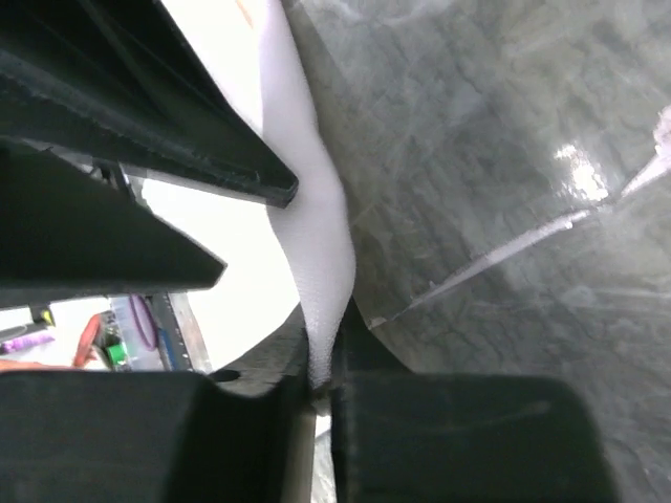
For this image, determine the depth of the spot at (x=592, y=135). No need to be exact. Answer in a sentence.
I'd estimate 8 centimetres.
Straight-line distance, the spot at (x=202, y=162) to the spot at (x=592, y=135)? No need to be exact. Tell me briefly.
About 8 centimetres apart.
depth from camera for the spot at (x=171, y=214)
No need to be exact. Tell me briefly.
Close to 33 centimetres.
